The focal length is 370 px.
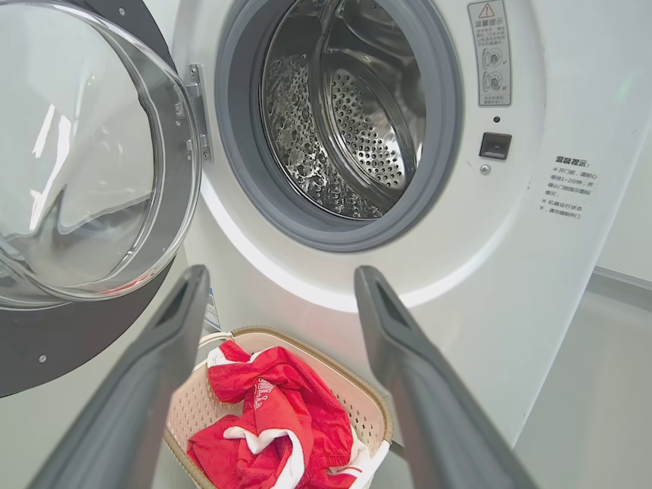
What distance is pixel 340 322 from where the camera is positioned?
48.1 centimetres

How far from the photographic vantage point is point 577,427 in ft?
1.960

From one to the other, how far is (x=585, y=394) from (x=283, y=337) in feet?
1.626

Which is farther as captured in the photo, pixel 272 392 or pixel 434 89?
pixel 272 392

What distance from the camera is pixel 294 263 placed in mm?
511

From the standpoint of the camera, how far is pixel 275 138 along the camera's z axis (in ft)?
1.734

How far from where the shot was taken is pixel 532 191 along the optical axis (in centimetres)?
30.3

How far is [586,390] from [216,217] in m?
0.652

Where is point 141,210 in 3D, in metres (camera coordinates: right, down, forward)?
(-0.181, -0.034, 0.344)

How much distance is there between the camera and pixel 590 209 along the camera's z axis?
0.944 feet

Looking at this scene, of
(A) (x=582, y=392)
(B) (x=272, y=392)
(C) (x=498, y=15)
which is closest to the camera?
(C) (x=498, y=15)

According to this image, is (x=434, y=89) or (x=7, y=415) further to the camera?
(x=7, y=415)

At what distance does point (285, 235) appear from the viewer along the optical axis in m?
0.502

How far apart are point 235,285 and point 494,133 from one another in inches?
16.50

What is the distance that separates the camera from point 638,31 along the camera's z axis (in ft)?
0.776

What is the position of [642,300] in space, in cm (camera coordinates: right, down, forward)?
(63.1, 11.3, 83.6)

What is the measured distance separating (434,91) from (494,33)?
54mm

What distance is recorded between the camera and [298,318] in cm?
52.7

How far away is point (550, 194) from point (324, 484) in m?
0.374

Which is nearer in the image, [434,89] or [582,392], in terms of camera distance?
[434,89]

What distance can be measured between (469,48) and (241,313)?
0.480 m

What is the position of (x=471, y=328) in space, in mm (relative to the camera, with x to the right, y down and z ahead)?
(135, 79, 380)

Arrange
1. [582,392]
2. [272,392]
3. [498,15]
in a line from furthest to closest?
[582,392]
[272,392]
[498,15]
